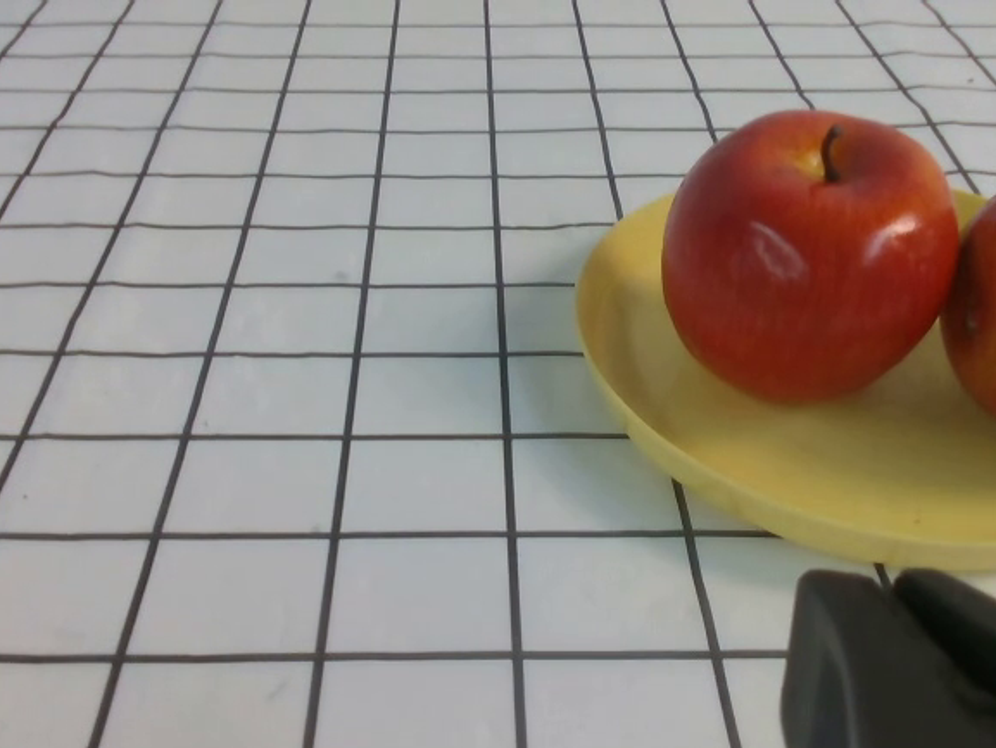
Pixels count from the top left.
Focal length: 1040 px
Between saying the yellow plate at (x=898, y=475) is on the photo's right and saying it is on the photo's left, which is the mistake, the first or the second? the second
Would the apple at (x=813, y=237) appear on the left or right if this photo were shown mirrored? left
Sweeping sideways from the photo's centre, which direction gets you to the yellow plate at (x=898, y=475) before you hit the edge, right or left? right
